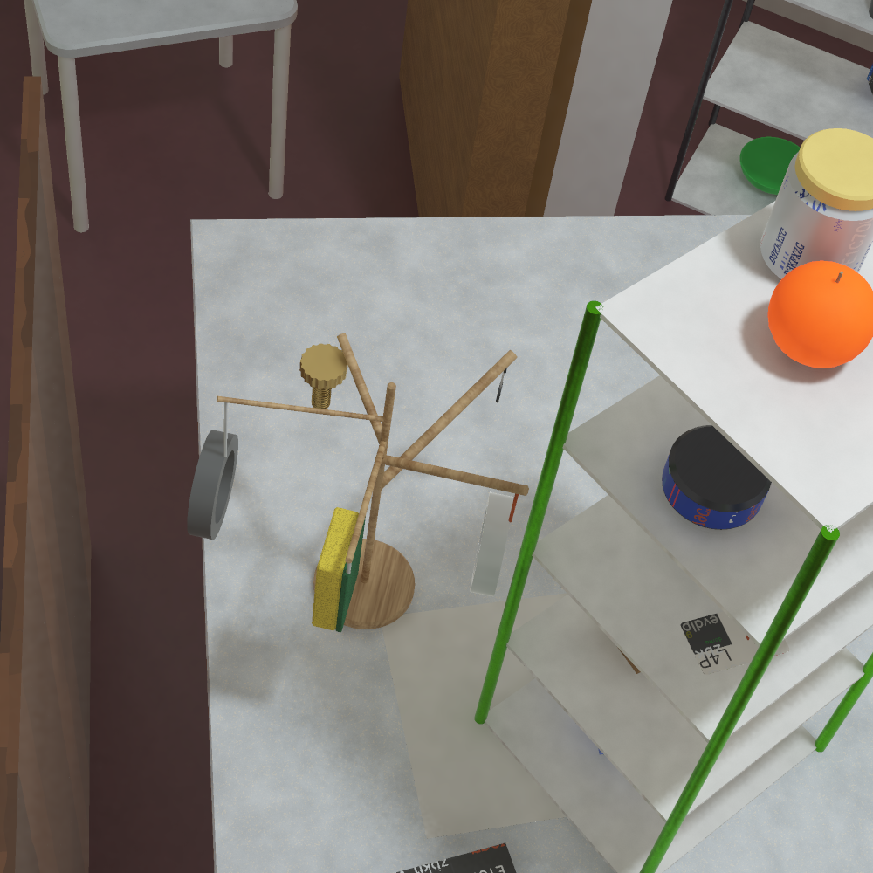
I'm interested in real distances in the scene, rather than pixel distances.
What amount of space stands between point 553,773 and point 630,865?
12.4cm

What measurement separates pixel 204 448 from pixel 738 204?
201.4 cm

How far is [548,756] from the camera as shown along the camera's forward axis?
1.820 meters

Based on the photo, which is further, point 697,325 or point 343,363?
point 343,363

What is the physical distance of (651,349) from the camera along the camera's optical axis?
1.273 m

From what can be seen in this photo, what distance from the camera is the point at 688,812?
161.4cm

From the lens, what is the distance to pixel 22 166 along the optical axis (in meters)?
1.924

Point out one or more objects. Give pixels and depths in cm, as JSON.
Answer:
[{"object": "jar", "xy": [823, 204], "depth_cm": 125.2}]

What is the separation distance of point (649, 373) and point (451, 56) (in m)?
0.978

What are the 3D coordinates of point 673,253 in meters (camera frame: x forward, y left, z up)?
(2.273, -0.314, 0.242)

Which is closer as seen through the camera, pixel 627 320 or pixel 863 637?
pixel 627 320

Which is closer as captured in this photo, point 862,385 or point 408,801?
point 862,385

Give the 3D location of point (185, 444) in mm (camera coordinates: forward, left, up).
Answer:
(2980, 435, -14)

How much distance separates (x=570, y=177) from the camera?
2990mm

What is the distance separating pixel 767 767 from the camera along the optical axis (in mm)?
1839

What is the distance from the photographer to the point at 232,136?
3.427 metres

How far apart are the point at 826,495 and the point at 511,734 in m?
0.705

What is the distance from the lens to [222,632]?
1.871m
